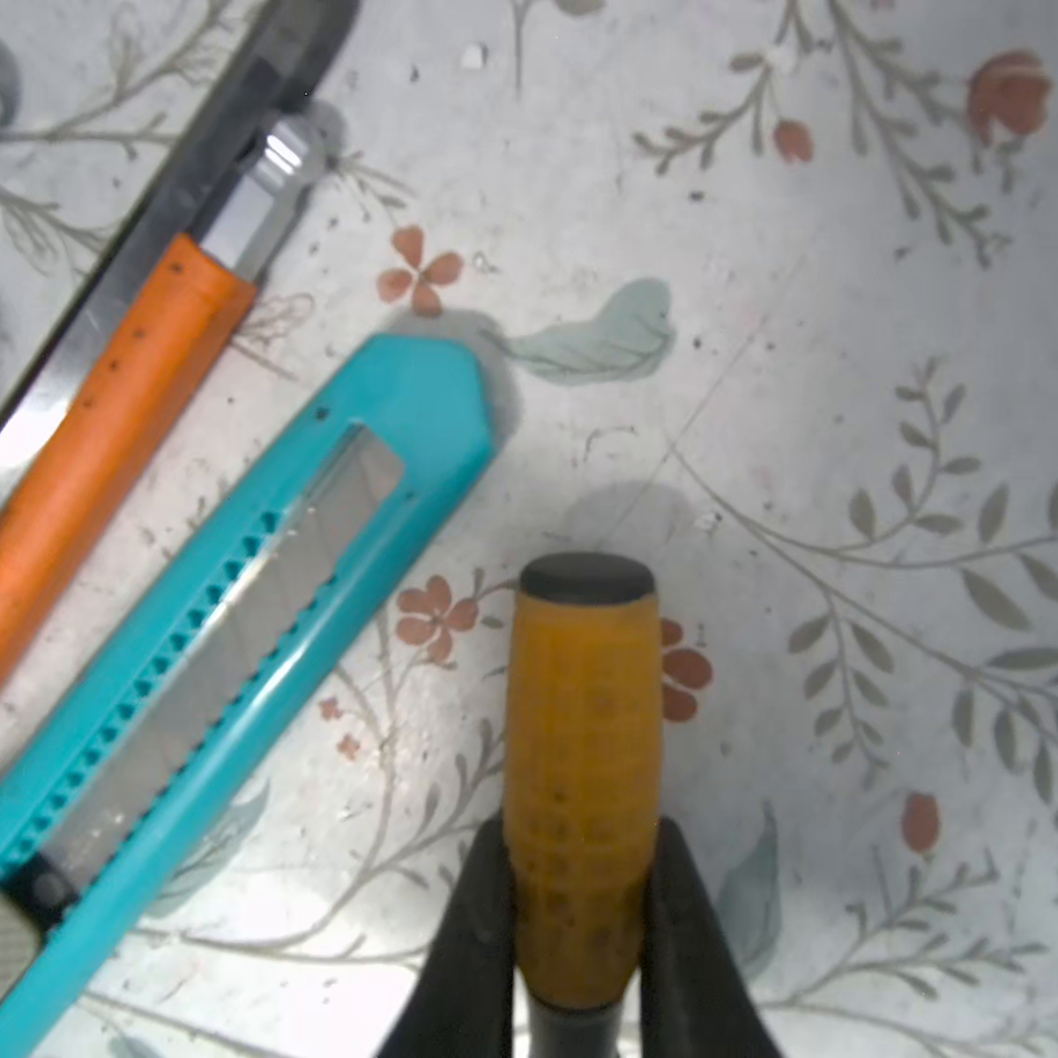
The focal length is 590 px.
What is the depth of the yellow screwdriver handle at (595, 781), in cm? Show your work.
Real span ≈ 2.0 cm
Edges: (505, 779), (658, 784)
Apparent span = √((658 - 505)² + (784 - 779)²) = 153 px
Distance = focal length · real span / apparent span = 590 · 2.0 / 153 = 7.7 cm
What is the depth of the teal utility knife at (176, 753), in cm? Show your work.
Real span ≈ 2.8 cm
Edges: (83, 673), (229, 799)
Apparent span = √((229 - 83)² + (799 - 673)²) = 193 px
Distance = focal length · real span / apparent span = 590 · 2.8 / 193 = 8.6 cm
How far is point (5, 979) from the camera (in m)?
0.088
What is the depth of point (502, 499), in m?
0.093
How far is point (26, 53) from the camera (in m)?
0.089
